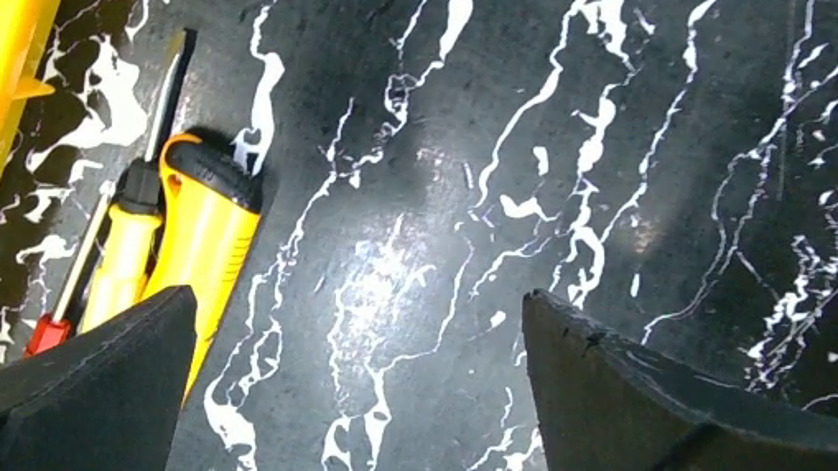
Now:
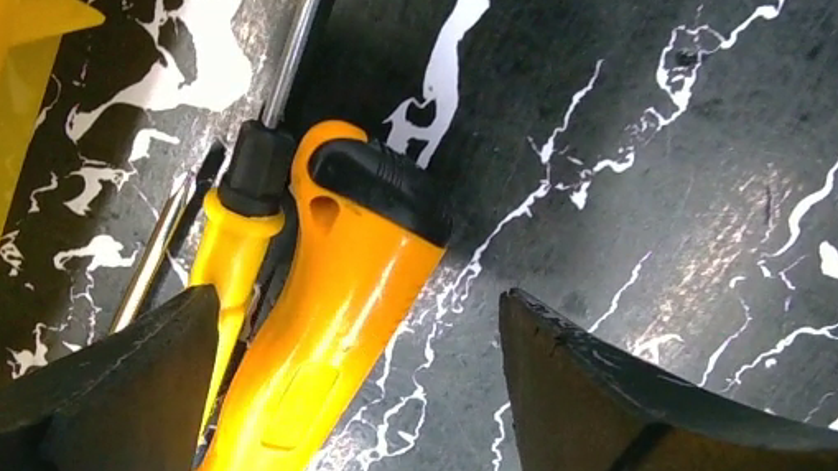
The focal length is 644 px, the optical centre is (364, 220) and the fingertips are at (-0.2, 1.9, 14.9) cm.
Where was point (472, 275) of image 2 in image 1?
[298, 238]
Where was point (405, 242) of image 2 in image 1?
[235, 212]
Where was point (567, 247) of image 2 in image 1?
[353, 214]
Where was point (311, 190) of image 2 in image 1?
[167, 171]
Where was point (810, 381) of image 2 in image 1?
[519, 287]
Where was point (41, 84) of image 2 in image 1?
[11, 137]
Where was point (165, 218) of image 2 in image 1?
[93, 219]
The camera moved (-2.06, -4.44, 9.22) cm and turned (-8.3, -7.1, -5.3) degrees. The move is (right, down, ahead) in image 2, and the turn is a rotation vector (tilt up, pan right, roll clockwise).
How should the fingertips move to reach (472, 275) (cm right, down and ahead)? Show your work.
Same point in image 1: (298, 238)
Lens distortion: small
Without the rotation = (298, 238) rotated by (8.3, 7.1, 5.3) degrees = (381, 142)
Disparity in y = 142 - 275 = -133 px
Pixels from centre = 142 - 220 = -78 px
Depth = (focal length * move down - pixels from centre * move ahead) / disparity = (644 * (-4.44) - (-78) * 9.22) / (-133) = (-2859.36 - (-719.16)) / (-133) = -2140.2 / (-133) = 16.1 cm
Right of the camera = (x - centre x) * depth / focal length = (472 - 364) * 16.1 / 644 = 2.7 cm
Down from the camera = (y - centre y) * depth / focal length = (275 - 220) * 16.1 / 644 = 1.4 cm
From the fingertips = (right, down, depth) - fingertips = (2.7, 1.4, 16.1) - (-0.2, 1.9, 14.9) = (2.9, -0.5, 1.2) cm
Between the fingers? maybe
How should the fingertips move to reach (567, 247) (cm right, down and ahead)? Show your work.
Same point in image 1: (353, 214)
Lens distortion: small
Without the rotation = (353, 214) rotated by (8.3, 7.1, 5.3) degrees = (438, 122)
Disparity in x = 438 - 567 = -129 px
Pixels from centre = 438 - 364 = 74 px
Depth = (focal length * move right - pixels from centre * move ahead) / disparity = (644 * (-2.06) - 74 * 9.22) / (-129) = (-1326.64 - 682.28) / (-129) = -2008.92 / (-129) = 15.6 cm
Right of the camera = (x - centre x) * depth / focal length = (567 - 364) * 15.6 / 644 = 4.9 cm
Down from the camera = (y - centre y) * depth / focal length = (247 - 220) * 15.6 / 644 = 0.7 cm
From the fingertips = (right, down, depth) - fingertips = (4.9, 0.7, 15.6) - (-0.2, 1.9, 14.9) = (5.1, -1.2, 0.7) cm
Between the fingers? no
